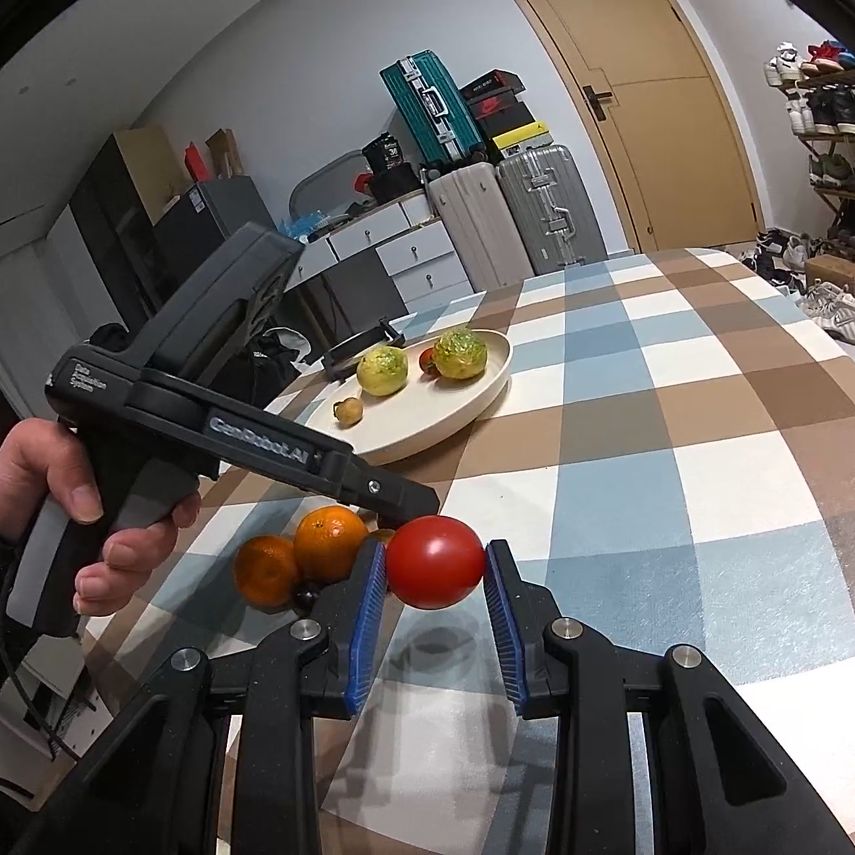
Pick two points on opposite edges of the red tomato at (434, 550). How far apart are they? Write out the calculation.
True span ≈ 2.9 cm
Endpoints: (430, 515), (441, 608)
Span in the image = √((441 − 430)² + (608 − 515)²) = 94 px
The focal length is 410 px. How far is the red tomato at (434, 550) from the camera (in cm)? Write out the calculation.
Distance = focal length × true span / span in the image = 410 × 2.9 / 94 = 12.6 cm
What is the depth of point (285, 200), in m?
2.25
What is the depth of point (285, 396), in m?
0.64
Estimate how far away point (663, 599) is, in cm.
13.4
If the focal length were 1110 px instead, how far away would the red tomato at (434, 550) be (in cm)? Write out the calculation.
Distance = focal length × true span / span in the image = 1110 × 2.9 / 94 = 34.2 cm
